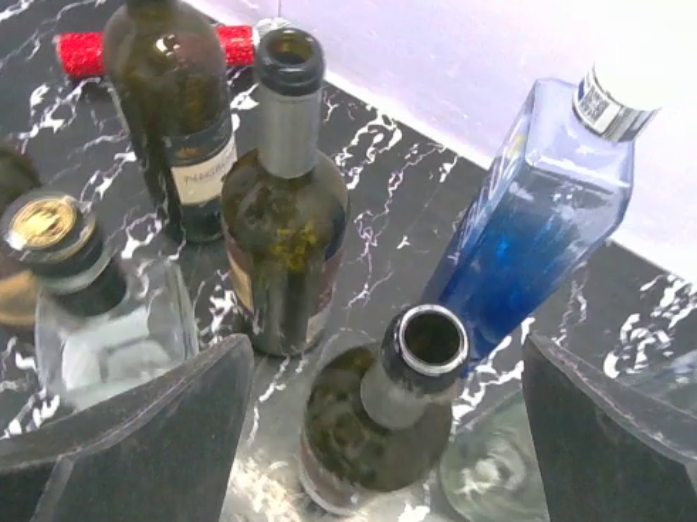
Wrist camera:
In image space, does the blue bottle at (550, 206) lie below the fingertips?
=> Nope.
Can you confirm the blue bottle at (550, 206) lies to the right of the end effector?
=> Yep.
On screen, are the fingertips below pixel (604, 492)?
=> Nope.
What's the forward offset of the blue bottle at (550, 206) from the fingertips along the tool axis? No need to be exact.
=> ~0.12m.
